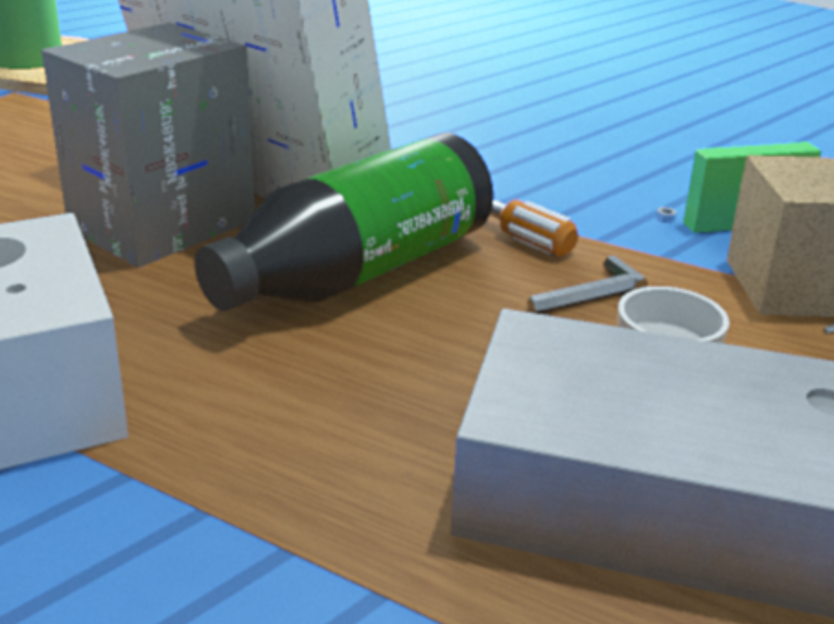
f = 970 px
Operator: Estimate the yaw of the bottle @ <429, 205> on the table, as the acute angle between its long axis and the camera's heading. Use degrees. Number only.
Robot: 43
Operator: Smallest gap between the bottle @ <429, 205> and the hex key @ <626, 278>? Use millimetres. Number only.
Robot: 56
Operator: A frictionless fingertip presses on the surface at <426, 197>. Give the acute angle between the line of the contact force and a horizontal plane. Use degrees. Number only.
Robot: 30
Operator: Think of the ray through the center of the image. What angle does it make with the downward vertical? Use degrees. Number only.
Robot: 59
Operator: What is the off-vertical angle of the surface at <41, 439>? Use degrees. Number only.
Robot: 0
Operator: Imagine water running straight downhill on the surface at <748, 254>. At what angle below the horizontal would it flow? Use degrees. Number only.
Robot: 90
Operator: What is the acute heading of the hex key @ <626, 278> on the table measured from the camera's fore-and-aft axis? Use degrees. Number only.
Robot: 63
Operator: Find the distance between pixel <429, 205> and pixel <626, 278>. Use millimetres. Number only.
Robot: 103
